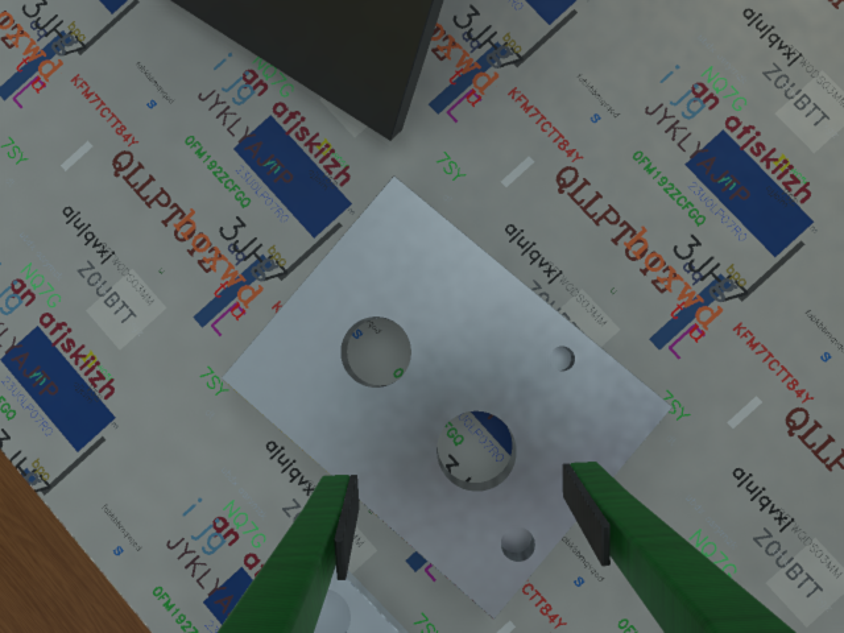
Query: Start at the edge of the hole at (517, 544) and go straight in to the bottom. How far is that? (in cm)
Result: 1.2
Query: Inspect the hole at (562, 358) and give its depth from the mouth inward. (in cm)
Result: 0.9
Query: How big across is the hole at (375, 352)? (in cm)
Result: 3.2
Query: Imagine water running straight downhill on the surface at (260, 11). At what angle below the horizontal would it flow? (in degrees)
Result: 56
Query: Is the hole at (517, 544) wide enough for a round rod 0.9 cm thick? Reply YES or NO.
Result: YES.
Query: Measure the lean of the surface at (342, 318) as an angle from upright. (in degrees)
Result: 90
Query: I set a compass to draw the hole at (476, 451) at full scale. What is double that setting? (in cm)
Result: 3.5
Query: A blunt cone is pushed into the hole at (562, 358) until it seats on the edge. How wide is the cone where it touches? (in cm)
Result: 1.1
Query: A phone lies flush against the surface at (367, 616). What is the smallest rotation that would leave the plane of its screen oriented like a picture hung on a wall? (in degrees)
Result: 90
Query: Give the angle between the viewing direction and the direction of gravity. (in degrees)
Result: 4
